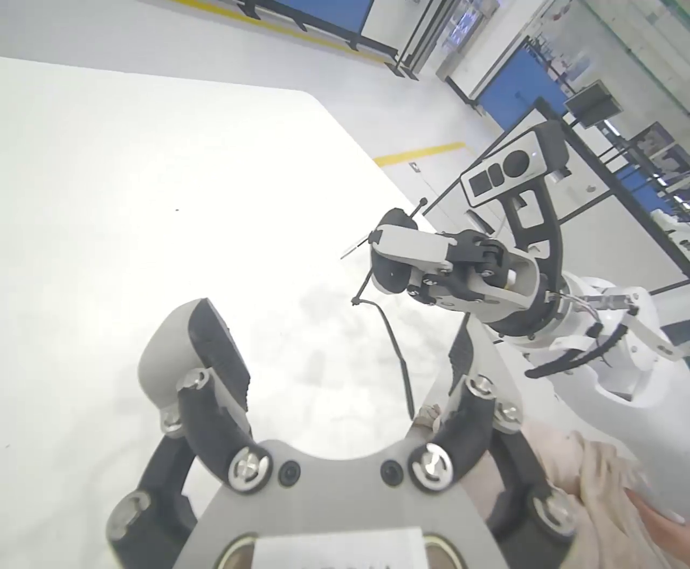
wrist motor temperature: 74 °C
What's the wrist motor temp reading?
74 °C
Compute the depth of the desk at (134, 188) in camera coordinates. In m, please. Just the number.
0.254
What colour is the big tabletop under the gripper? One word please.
White
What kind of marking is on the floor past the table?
Yellow stripes
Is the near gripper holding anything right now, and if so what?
Nothing, its jaws are open
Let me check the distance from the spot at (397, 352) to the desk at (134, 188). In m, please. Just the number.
0.354
